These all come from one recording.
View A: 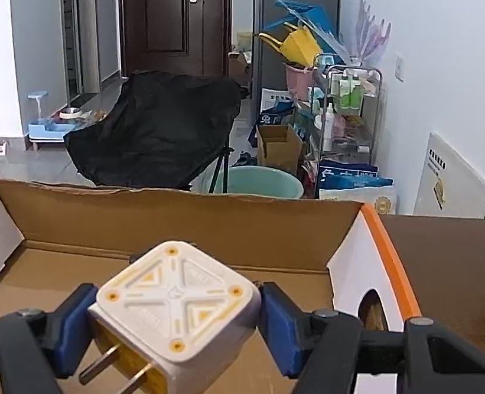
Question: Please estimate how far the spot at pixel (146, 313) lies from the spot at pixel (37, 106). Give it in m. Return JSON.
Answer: {"result_m": 2.88}

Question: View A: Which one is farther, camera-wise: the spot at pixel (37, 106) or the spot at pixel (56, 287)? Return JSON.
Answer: {"result": "spot at pixel (37, 106)"}

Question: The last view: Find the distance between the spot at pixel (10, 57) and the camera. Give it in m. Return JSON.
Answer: {"result_m": 2.29}

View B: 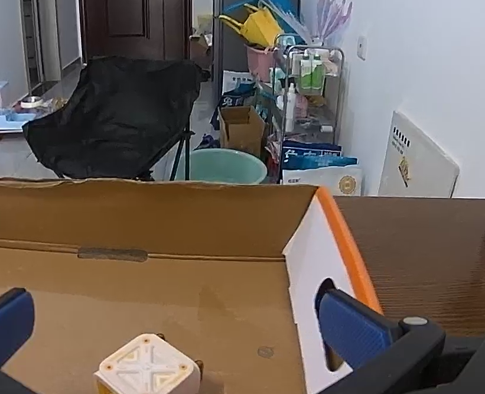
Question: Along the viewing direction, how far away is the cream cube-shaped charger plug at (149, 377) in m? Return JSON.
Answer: {"result_m": 0.21}

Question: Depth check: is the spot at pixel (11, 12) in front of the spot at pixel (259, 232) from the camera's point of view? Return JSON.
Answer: {"result": false}

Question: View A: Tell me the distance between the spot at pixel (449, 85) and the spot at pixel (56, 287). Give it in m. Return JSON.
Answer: {"result_m": 1.24}

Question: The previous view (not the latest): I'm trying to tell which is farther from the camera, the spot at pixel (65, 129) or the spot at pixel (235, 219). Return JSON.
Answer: {"result": "spot at pixel (65, 129)"}

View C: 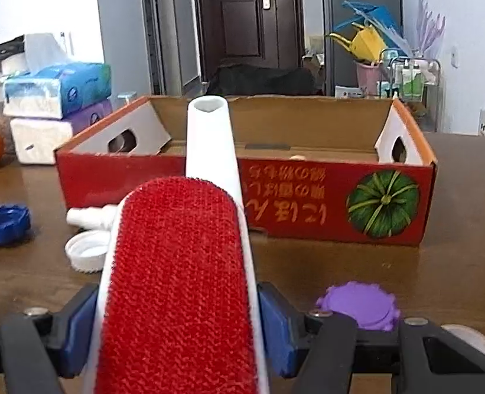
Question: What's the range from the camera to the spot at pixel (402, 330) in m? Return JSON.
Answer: {"result_m": 0.09}

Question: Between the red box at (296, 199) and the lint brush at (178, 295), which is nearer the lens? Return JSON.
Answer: {"result": "lint brush"}

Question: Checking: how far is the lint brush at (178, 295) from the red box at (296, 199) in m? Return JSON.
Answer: {"result_m": 0.23}

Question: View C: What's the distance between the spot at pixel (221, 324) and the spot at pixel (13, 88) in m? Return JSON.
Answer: {"result_m": 0.53}

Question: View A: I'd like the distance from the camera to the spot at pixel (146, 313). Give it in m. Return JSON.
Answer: {"result_m": 0.12}

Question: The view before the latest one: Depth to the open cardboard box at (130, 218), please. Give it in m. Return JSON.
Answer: {"result_m": 0.33}

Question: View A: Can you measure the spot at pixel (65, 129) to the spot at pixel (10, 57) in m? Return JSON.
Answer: {"result_m": 0.59}

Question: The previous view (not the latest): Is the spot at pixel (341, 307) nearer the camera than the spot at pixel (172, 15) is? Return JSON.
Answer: {"result": true}

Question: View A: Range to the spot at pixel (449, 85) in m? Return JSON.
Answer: {"result_m": 1.20}

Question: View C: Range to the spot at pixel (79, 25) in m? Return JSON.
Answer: {"result_m": 2.61}

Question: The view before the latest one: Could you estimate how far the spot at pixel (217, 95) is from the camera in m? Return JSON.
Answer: {"result_m": 2.83}

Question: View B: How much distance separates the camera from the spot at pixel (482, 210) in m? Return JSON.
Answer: {"result_m": 0.46}

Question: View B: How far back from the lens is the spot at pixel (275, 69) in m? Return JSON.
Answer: {"result_m": 2.10}

